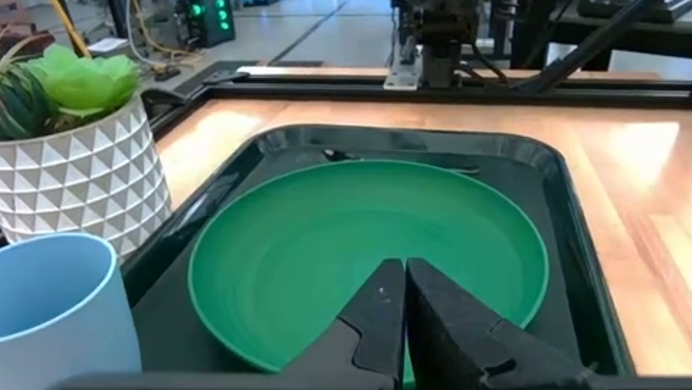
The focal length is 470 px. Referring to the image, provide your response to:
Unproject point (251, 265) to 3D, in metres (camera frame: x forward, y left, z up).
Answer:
(0.367, 0.074, -0.056)

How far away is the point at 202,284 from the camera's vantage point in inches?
12.78

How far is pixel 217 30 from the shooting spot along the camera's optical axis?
4792mm

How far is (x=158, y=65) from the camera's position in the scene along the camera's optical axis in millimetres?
3999

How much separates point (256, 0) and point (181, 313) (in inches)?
227.96

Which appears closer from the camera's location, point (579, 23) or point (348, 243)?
point (348, 243)

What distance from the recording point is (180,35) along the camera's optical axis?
4.69 metres

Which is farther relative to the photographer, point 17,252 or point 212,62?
point 212,62

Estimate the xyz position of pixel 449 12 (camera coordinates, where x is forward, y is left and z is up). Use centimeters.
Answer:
(47.5, -10.6, 18.6)

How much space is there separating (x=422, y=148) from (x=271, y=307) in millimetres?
298

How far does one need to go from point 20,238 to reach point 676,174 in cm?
61.1

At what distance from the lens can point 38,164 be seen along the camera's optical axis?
0.33 meters

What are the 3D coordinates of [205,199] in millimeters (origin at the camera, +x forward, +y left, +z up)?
(453, 136, -4)

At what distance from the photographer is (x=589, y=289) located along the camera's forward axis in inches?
12.49

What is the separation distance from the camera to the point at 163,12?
4605 millimetres

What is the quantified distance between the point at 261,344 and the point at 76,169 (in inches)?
7.26

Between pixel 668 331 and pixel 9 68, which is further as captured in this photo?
pixel 9 68

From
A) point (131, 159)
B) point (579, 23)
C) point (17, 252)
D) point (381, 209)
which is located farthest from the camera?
point (579, 23)

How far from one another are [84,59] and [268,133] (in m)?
0.23

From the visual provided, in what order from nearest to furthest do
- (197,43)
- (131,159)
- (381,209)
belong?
(131,159)
(381,209)
(197,43)

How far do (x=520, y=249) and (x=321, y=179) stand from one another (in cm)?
19.0

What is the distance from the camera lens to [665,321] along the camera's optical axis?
31.1 centimetres

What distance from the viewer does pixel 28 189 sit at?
1.094 feet
